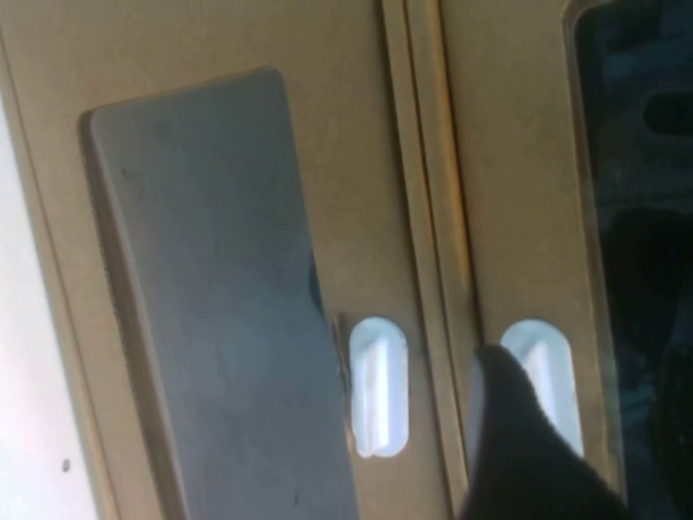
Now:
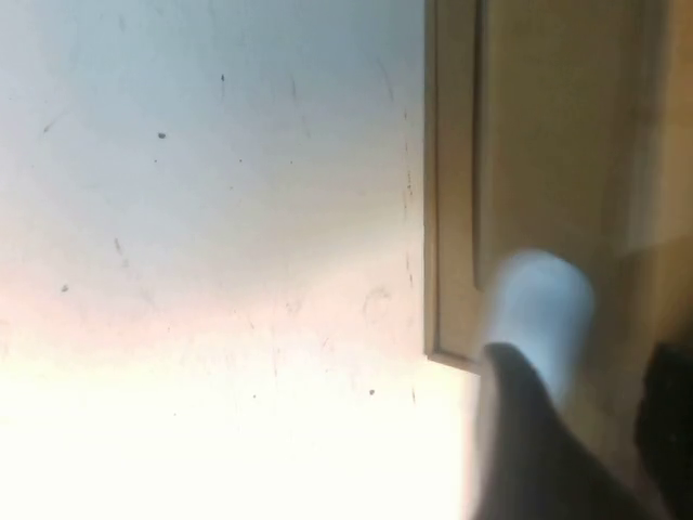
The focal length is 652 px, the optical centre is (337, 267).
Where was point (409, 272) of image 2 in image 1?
out of view
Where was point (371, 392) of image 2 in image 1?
out of view
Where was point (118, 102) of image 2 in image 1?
out of view
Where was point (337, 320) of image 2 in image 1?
out of view
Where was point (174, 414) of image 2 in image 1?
out of view
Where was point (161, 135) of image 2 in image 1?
out of view
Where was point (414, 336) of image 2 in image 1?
out of view
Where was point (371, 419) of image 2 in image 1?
out of view
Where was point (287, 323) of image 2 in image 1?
out of view
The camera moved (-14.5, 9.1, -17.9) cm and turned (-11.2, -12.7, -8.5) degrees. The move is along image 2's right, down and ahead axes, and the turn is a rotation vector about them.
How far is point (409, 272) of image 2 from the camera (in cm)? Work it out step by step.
In image 1: out of view, so can't triangulate
Estimated depth ≈ 39.2 cm
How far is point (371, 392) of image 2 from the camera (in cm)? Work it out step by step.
In image 1: out of view, so can't triangulate
Estimated depth ≈ 38.2 cm
